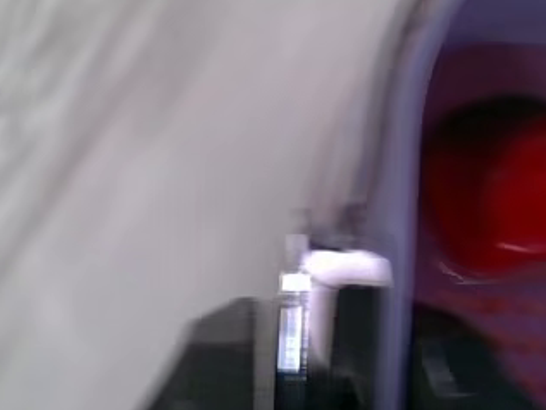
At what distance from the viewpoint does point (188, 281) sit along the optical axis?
0.475 feet

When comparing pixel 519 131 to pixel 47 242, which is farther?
pixel 47 242

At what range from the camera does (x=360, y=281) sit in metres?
0.072

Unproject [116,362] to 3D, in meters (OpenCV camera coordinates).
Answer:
(-0.034, 0.034, 0.142)

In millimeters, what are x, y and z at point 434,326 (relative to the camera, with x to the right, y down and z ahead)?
(19, 14, 79)

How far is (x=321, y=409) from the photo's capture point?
0.069 meters

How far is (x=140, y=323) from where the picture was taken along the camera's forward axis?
0.470 ft

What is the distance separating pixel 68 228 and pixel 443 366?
0.097 meters

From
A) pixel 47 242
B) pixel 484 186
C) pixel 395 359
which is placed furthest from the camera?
pixel 47 242

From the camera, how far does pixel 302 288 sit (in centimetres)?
7.2

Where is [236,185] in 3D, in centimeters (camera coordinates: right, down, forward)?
(-0.8, -0.4, 14.8)

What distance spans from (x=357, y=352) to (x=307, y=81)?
9.1 cm

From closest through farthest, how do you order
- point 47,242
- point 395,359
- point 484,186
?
1. point 395,359
2. point 484,186
3. point 47,242

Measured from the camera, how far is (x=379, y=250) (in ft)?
0.240

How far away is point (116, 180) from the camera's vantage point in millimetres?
146

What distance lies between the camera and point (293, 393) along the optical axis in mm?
70

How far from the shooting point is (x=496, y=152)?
0.112 metres

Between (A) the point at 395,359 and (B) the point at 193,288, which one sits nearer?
(A) the point at 395,359

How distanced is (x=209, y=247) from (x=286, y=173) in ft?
0.076

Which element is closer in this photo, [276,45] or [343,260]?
[343,260]

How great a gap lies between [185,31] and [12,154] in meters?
0.045

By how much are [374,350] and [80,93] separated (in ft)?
0.329
